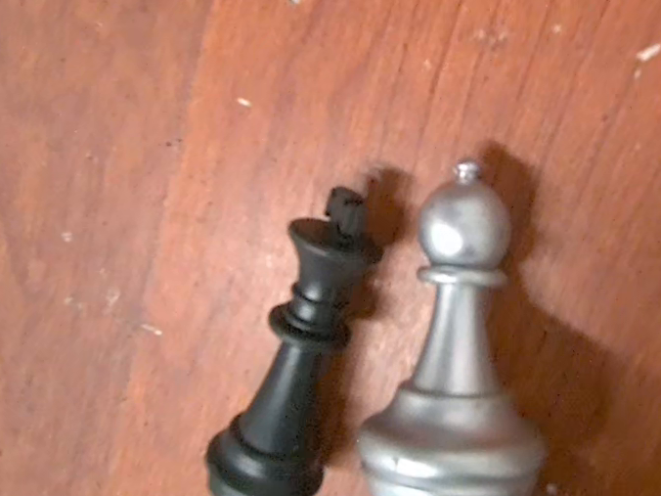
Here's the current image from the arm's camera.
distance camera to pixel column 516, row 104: 88 millimetres
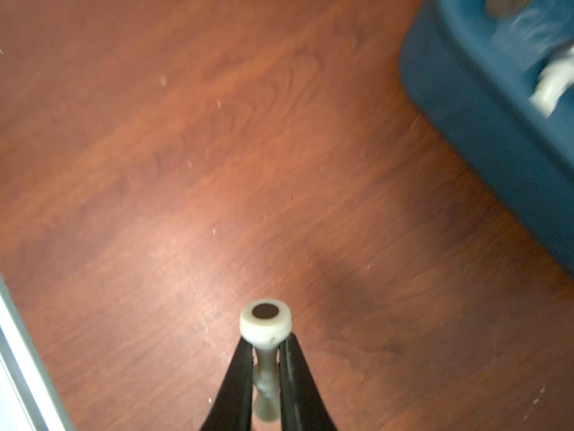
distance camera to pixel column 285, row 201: 175 millimetres
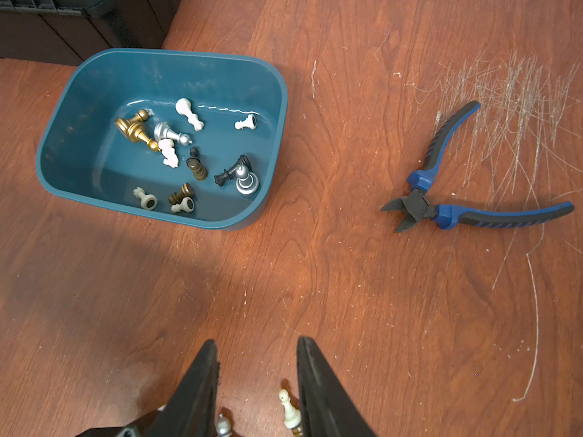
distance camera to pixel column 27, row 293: 250 millimetres
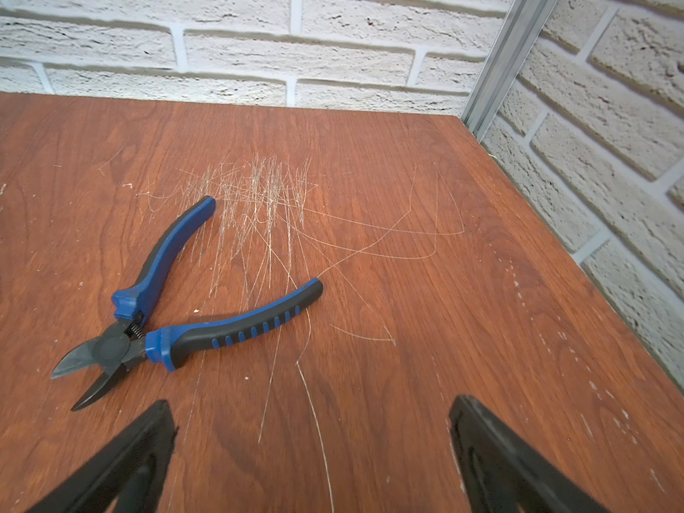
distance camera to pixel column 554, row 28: 344 millimetres
